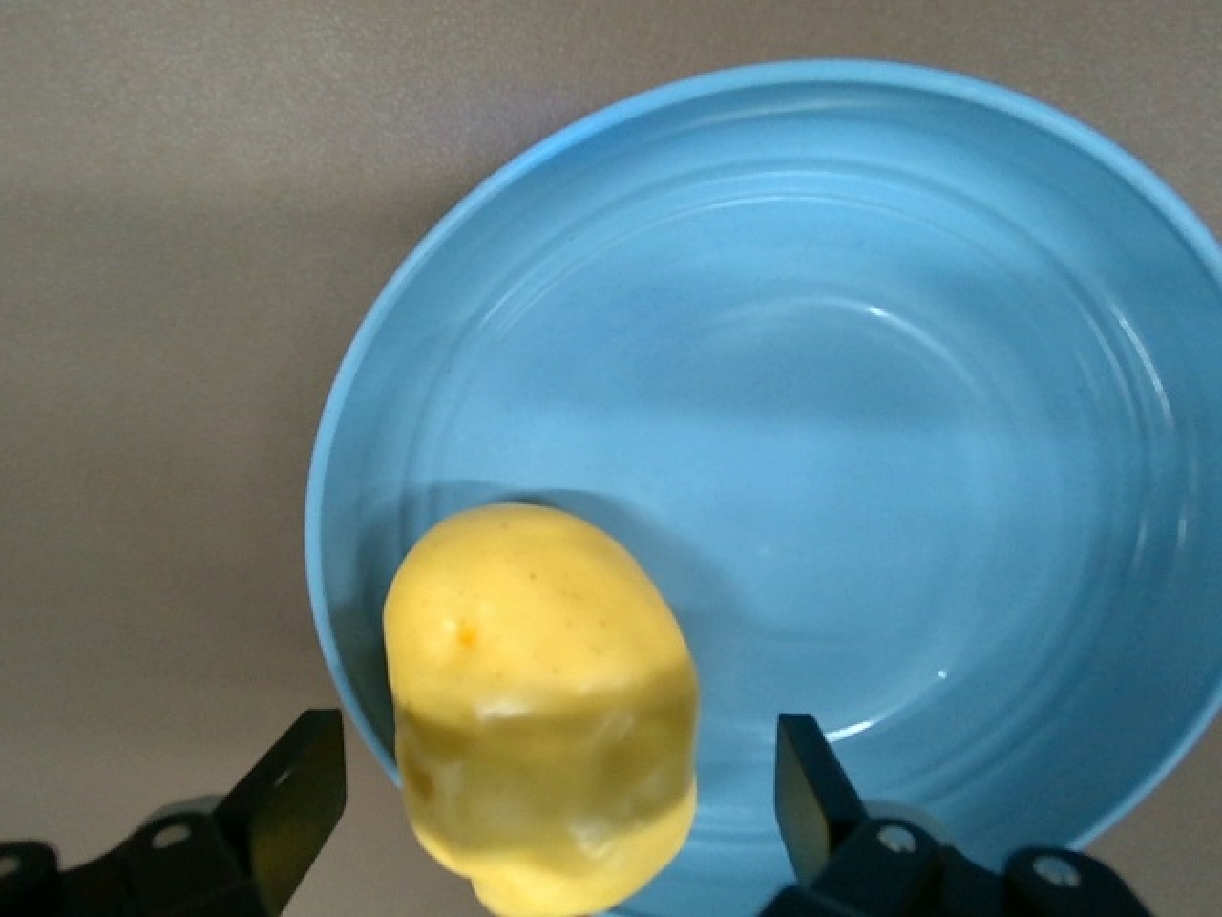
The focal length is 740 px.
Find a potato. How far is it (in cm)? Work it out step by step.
Location: (539, 703)
Endpoints: (396, 724), (698, 695)
Size in pixels = √((698 - 396)² + (724 - 695)²) = 303 px
True size ≈ 5.9 cm
Distance from the camera = focal length × true size / size in pixels = 740 × 5.9 / 303 = 14.4 cm
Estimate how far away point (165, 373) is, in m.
0.165
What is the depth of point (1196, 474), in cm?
15.4
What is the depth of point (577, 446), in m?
0.165
